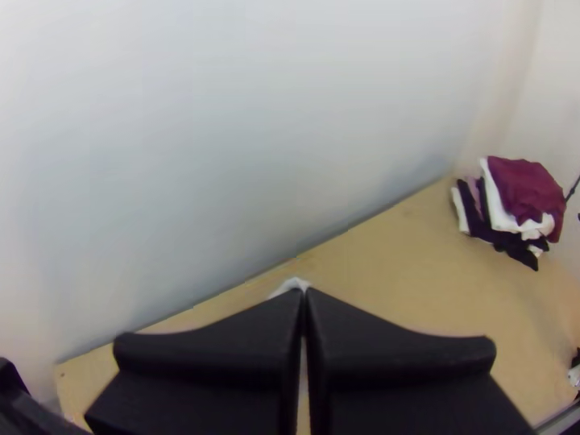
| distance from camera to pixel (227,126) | 14.5 inches |
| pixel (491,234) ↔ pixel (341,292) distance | 16.6 inches |
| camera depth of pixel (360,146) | 22.2 inches |
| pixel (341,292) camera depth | 20.3 inches |
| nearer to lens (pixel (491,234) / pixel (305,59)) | pixel (305,59) |
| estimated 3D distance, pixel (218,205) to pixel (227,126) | 5.3 inches |
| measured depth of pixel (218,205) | 17.3 inches |
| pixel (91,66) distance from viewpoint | 8.3 inches |
